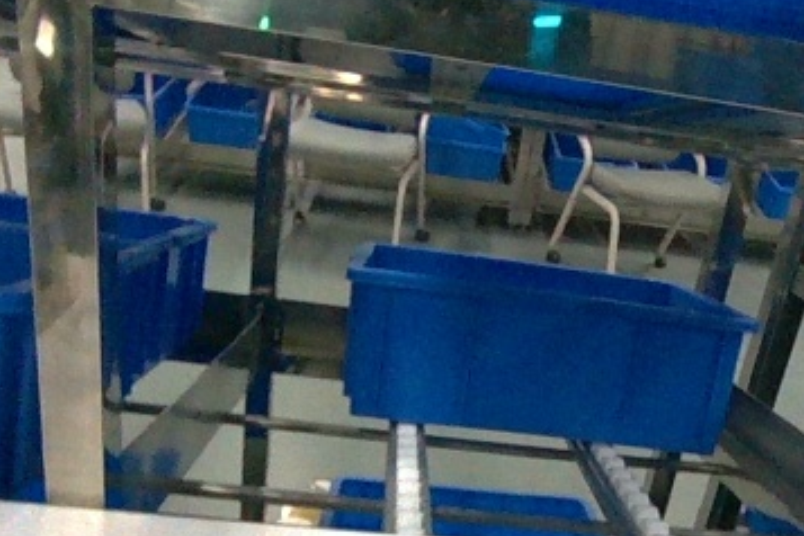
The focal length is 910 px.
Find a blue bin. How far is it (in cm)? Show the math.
Location: (460, 338)
Endpoints: (350, 328), (732, 370)
Size in pixels = √((732 − 350)² + (370 − 328)²) = 384 px
True size ≈ 44.6 cm
Depth = focal length × true size ÷ size in pixels = 910 × 44.6 ÷ 384 = 105.7 cm
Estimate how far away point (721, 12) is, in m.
0.498
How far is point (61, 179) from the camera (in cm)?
50.1
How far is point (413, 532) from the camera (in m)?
0.748
